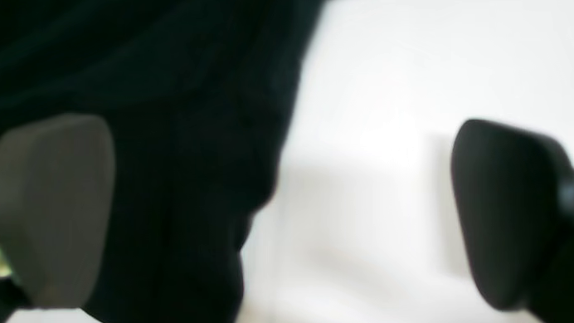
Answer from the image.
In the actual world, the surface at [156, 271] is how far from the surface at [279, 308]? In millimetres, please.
roughly 69 millimetres
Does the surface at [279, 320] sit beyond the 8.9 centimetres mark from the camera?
yes
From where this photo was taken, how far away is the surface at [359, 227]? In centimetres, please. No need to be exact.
roughly 16 centimetres
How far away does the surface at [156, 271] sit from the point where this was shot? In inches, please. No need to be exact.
roughly 8 inches
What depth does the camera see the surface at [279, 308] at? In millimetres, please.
roughly 178 millimetres
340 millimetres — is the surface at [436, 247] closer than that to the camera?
yes
